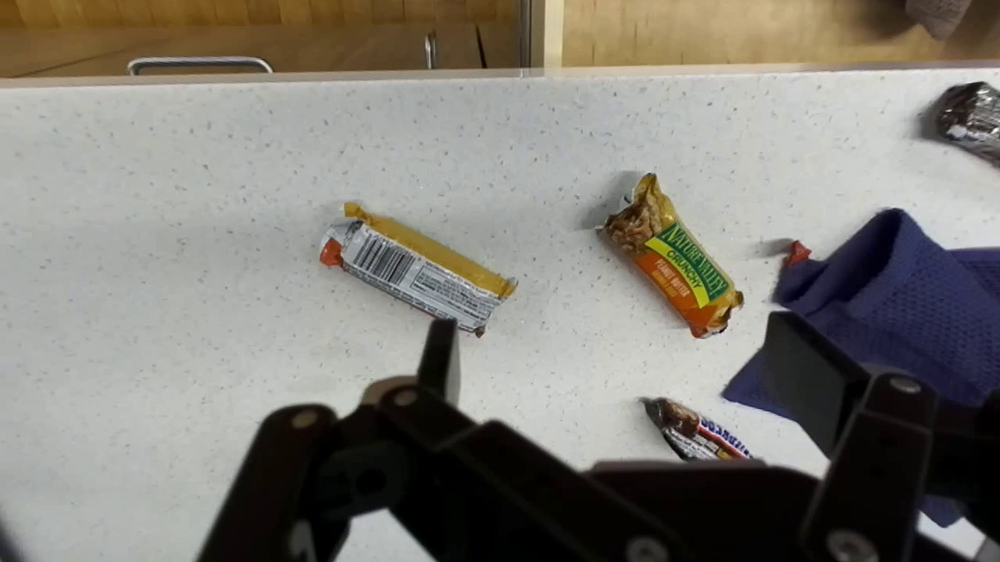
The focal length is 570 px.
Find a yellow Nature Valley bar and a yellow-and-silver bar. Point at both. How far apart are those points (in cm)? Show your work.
Yellow Nature Valley bar: at (676, 262), depth ≈ 36.1 cm
Yellow-and-silver bar: at (423, 269), depth ≈ 35.4 cm
Offset across the image ≈ 15.9 cm
Depth offset = 36.1 − 35.4 = 0.7 cm
Total distance = √(offset across the image² + depth offset²) = √(15.9² + 0.7²) = 15.9 cm
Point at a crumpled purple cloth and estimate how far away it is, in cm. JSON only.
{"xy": [899, 304], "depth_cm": 37.0}
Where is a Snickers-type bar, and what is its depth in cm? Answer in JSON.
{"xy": [696, 432], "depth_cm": 43.4}
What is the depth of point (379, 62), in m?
0.59
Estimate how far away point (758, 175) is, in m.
0.37
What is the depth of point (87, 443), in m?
0.43
